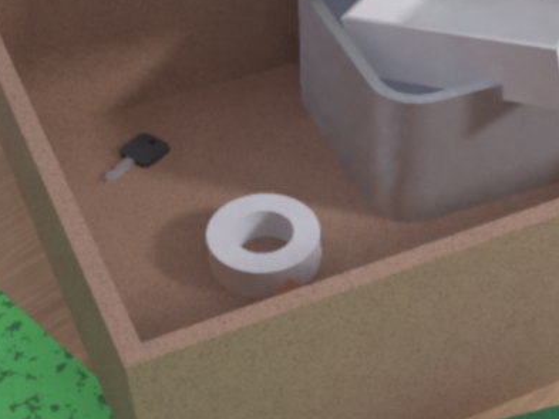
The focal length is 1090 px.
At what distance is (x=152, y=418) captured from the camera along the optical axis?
0.407 metres

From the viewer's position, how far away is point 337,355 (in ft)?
1.410

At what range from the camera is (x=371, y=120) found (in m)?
0.566

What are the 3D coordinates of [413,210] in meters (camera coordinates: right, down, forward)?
(0.073, 0.001, 0.592)

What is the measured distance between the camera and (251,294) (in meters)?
0.562

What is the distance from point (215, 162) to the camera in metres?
0.642

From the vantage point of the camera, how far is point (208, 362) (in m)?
0.400

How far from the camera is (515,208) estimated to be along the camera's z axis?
1.982ft

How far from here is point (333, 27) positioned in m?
0.592

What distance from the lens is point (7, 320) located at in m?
0.565
